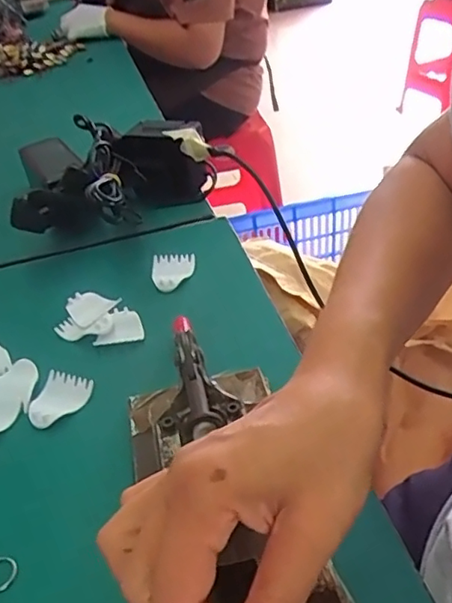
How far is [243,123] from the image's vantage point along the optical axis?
4.873 ft

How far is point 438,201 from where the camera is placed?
359 millimetres

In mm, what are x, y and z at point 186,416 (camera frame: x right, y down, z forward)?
(-25, 73, 367)

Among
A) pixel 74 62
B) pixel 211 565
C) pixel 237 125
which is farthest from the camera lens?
pixel 237 125

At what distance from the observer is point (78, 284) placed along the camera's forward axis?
0.53 m

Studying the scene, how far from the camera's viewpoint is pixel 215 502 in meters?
0.21

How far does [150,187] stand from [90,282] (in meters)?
0.14

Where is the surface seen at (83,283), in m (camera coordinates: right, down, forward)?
(-0.130, -0.016, 0.532)

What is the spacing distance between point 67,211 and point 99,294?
0.349 ft

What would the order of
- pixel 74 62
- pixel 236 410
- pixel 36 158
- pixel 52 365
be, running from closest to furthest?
pixel 236 410, pixel 52 365, pixel 36 158, pixel 74 62

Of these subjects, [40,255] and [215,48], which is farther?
[215,48]

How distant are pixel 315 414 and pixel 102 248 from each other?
1.341ft

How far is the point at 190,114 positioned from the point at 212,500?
130.3cm

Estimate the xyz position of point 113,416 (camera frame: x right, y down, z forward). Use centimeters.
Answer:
(-7.9, 8.0, 40.5)

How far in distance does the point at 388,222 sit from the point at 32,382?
0.913 ft

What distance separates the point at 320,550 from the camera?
0.22 m

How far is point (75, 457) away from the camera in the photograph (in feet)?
1.26

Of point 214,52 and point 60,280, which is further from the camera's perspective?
point 214,52

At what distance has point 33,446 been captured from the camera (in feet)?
1.30

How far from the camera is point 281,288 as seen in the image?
682 millimetres

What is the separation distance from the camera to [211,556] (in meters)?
0.21

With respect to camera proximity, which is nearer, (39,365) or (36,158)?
(39,365)

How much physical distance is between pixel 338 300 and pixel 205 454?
0.404ft
